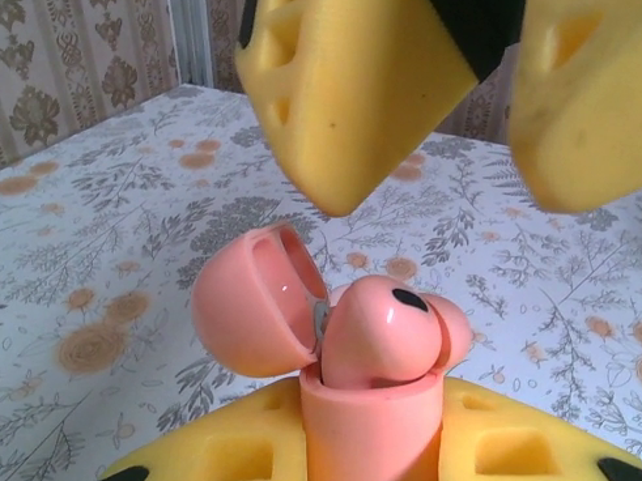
- What depth would a depth sensor at the camera report for the spot at (443, 364)?
Options: 0.03 metres | 0.07 metres | 0.32 metres | 0.15 metres
- 0.07 metres
- Tell me the distance between the camera and the spot at (524, 217).
Options: 0.25 metres | 0.35 metres | 0.17 metres | 0.51 metres
- 0.51 metres
- Depth reading at the spot at (58, 386)?
Options: 0.34 metres | 1.06 metres | 0.60 metres
- 0.34 metres
- Depth of the charging case near (371, 480) from the viewer?
Options: 0.07 metres | 0.13 metres | 0.03 metres
- 0.07 metres
- Which of these is closer to the viewer: the spot at (174, 28) or the spot at (35, 149)?
Options: the spot at (174, 28) | the spot at (35, 149)
- the spot at (35, 149)
- For this photo, is the spot at (253, 81) or the spot at (69, 468) closer to the camera?
Options: the spot at (253, 81) | the spot at (69, 468)
- the spot at (253, 81)
